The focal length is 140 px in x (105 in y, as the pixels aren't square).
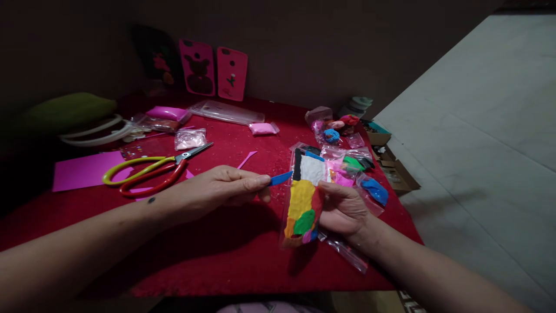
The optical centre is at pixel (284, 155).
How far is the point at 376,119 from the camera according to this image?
5.465 feet

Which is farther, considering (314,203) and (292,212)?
(314,203)

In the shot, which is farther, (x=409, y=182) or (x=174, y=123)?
(x=409, y=182)

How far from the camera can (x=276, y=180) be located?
0.518ft

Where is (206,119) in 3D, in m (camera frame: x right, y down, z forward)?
(-0.201, -0.124, 0.353)

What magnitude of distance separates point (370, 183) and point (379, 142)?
57.54 inches

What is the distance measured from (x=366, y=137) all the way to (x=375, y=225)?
40.8cm

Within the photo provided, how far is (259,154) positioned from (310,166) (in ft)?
0.480

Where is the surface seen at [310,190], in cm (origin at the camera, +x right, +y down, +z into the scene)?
(3.3, 5.9, 17.9)

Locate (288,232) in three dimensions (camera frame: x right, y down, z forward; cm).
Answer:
(0.3, 10.1, 13.8)

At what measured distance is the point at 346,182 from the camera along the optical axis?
0.283 meters

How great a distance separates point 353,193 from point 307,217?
76 mm

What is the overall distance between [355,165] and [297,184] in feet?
0.654

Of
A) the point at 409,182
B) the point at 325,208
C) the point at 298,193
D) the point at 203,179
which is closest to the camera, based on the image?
the point at 203,179

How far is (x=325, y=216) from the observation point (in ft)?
0.645

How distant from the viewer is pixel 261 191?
165 mm

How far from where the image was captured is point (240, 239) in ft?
0.664

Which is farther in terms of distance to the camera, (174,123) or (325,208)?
(174,123)

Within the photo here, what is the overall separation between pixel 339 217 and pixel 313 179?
0.077 metres

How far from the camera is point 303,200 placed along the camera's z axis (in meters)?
0.165

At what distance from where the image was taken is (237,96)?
436 mm

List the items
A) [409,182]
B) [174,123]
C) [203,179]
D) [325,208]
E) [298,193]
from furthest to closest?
1. [409,182]
2. [174,123]
3. [325,208]
4. [298,193]
5. [203,179]

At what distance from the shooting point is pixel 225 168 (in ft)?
0.525
